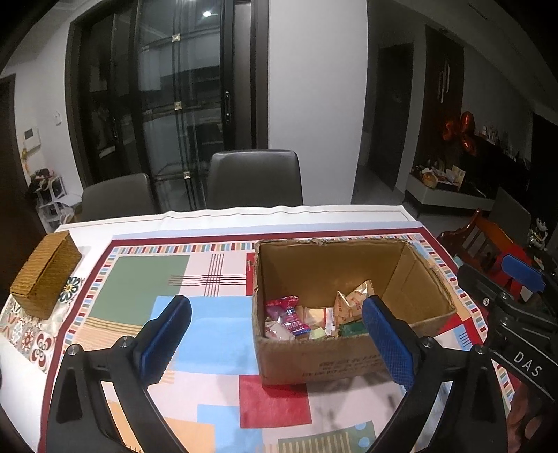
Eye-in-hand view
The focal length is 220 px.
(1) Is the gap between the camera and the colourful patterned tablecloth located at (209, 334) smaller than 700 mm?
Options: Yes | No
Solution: Yes
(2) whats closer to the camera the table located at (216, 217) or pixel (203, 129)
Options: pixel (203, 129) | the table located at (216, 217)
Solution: the table located at (216, 217)
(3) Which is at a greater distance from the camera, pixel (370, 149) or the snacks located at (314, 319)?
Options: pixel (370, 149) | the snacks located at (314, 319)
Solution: pixel (370, 149)
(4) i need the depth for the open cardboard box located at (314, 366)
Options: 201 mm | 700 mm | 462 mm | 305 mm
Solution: 201 mm
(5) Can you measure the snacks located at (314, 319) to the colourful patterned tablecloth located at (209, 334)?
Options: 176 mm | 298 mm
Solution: 176 mm
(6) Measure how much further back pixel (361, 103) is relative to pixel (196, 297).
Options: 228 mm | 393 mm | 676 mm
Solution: 676 mm
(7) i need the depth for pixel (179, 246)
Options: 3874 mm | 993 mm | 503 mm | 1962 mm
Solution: 503 mm
